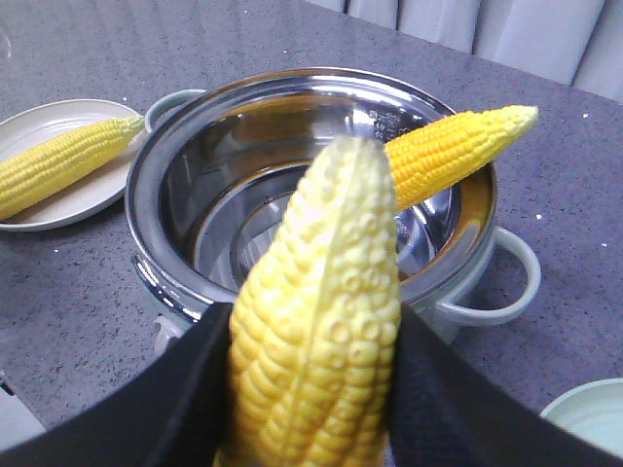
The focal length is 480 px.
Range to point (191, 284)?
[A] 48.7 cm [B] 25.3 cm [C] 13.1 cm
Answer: B
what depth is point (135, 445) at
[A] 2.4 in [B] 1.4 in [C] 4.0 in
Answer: A
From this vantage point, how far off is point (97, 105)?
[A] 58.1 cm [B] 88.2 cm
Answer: A
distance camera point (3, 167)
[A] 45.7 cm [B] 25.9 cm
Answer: A
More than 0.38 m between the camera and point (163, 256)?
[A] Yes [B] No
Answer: B
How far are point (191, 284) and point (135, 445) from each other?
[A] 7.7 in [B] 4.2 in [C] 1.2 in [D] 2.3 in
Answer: A
